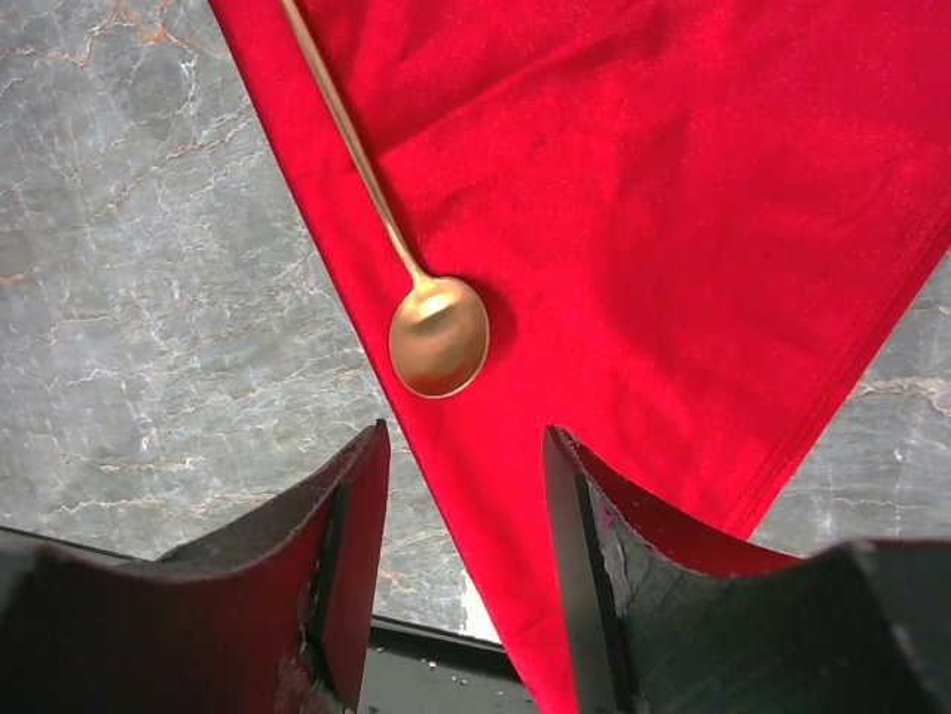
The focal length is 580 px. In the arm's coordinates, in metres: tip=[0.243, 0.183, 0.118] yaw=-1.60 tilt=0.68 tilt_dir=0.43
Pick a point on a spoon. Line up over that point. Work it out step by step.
Spoon: pixel (440, 320)
Going straight down, the gripper lands at: (550, 345)
Gap right in the picture ≈ -0.042 m
Gap up in the picture ≈ 0.012 m
Picture right, in the arm's axes = (cos(yaw), sin(yaw)) = (cos(-1.60), sin(-1.60)) = (-0.029, -1.000)
Picture up, in the arm's axes = (-sin(yaw), cos(yaw)) = (1.000, -0.029)
Move = gap right × picture right + gap up × picture up = -0.042 × (-0.029, -1.000) + 0.012 × (1.000, -0.029) = (0.013, 0.042) m
Goal = tip + move = (0.243, 0.183) + (0.013, 0.042) = (0.256, 0.225) m
Length of the move = √(0.013² + 0.042²) = 0.044 m
Lined up before the move (within 0.02 m)? 0.044 ≥ 0.02, so no
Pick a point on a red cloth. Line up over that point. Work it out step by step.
Red cloth: pixel (688, 197)
Going straight down, the gripper lands at: (550, 345)
Gap right in the picture ≈ 0.049 m
Gap up in the picture ≈ 0.060 m
Picture right, in the arm's axes = (cos(yaw), sin(yaw)) = (cos(-1.60), sin(-1.60)) = (-0.029, -1.000)
Picture up, in the arm's axes = (-sin(yaw), cos(yaw)) = (1.000, -0.029)
Move = gap right × picture right + gap up × picture up = 0.049 × (-0.029, -1.000) + 0.060 × (1.000, -0.029) = (0.059, -0.051) m
Goal = tip + move = (0.243, 0.183) + (0.059, -0.051) = (0.302, 0.132) m
Length of the move = √(0.059² + (-0.051)²) = 0.078 m
Lined up before the move (within 0.02 m)? 0.078 ≥ 0.02, so no
